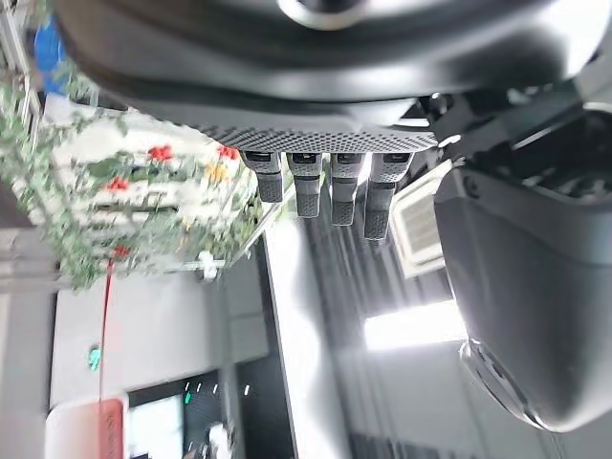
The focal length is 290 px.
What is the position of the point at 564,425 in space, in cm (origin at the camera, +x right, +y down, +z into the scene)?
(5.4, 4.2, 6.5)

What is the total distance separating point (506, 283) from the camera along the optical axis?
6.5 cm

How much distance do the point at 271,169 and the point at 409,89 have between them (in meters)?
0.099

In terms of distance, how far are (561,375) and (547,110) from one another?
54 millimetres

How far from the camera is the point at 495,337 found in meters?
0.071

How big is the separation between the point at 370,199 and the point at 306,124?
10.7 centimetres

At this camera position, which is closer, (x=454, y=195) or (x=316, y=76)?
(x=316, y=76)

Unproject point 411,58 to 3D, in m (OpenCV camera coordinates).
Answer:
(0.014, -0.028, 0.047)

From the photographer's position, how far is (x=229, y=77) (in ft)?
0.162

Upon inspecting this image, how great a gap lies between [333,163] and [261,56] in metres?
0.095

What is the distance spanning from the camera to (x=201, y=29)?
0.141ft

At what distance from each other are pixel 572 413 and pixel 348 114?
7.9 cm

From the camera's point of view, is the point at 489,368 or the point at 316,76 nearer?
the point at 316,76

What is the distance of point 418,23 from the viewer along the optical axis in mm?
43

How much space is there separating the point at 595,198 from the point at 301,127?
0.186 feet

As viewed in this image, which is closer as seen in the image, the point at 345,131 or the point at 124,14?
the point at 124,14

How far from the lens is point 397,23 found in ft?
0.141

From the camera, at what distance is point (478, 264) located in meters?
0.070

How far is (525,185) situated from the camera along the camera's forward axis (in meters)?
0.057

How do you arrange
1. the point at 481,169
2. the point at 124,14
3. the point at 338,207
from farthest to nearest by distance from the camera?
the point at 338,207, the point at 481,169, the point at 124,14

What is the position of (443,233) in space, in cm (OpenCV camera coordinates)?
(3.3, -0.1, 7.9)

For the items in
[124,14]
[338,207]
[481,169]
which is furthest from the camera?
[338,207]

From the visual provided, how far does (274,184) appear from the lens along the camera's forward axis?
0.160 meters
